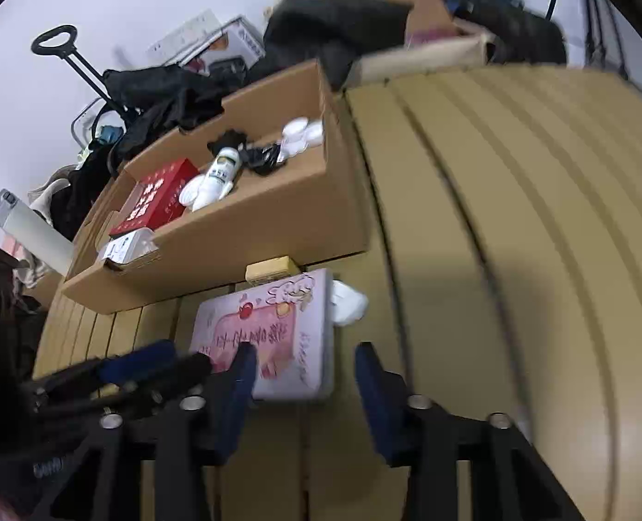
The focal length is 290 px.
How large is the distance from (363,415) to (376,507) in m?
0.052

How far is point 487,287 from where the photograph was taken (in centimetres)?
14.1

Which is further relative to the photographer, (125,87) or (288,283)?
(125,87)

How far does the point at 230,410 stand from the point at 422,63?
0.439m

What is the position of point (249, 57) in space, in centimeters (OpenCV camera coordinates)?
(-18.4, -55.5, 61.4)

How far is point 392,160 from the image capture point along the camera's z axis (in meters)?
0.222

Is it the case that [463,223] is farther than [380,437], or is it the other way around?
[463,223]

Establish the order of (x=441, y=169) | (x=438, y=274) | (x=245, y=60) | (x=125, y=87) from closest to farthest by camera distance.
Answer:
(x=438, y=274) < (x=441, y=169) < (x=125, y=87) < (x=245, y=60)

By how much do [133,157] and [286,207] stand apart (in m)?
0.548

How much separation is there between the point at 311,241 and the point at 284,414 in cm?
10.2

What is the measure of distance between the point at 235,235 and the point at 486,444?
6.19 inches

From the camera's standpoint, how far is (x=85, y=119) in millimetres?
698

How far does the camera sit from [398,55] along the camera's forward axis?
1.030ft

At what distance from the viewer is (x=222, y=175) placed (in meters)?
0.263

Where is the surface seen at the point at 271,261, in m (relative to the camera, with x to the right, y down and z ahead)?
(-0.031, 0.000, 0.177)

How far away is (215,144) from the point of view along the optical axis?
29.5 centimetres

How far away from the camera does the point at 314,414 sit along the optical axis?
136 millimetres

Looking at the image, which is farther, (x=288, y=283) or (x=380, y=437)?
(x=288, y=283)

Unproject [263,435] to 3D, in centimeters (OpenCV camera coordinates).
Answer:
(-3.2, 9.9, 13.7)

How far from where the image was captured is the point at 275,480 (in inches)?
4.73

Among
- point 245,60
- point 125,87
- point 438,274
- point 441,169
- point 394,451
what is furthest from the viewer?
point 245,60

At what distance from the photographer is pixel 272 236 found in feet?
0.539

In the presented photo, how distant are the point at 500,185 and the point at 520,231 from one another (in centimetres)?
4.2
